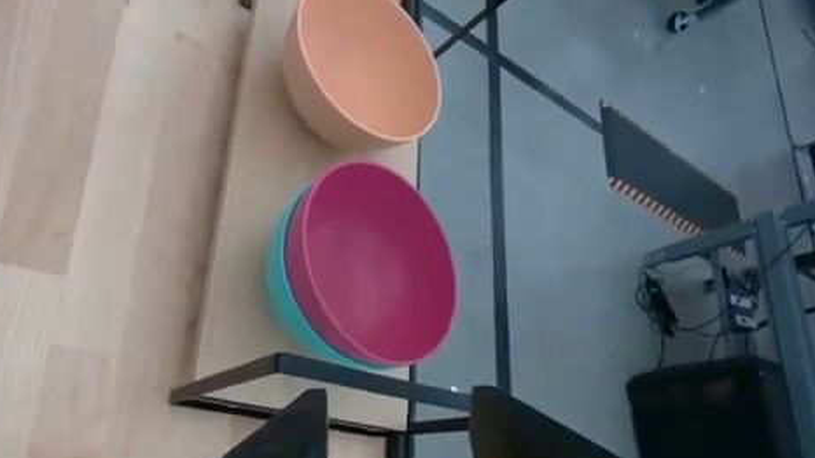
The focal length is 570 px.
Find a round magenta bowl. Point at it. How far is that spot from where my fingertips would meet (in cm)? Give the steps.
Where the fingertips would meet: at (396, 409), depth ≈ 10.9 cm
Round magenta bowl: at (368, 254), depth ≈ 45.2 cm
Ahead = object depth - fingertip depth = 45.2 - 10.9 = 34.3 cm
Right of the fingertips ≈ 1.0 cm
Down from the fingertips ≈ -6.5 cm
Distance = √(ahead² + right² + down²) = √(34.3² + 1.0² + (-6.5)²) = 34.9 cm
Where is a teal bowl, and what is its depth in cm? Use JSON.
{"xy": [282, 301], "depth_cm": 39.0}
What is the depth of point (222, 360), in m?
0.416
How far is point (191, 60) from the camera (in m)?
0.508
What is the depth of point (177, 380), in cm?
43.9
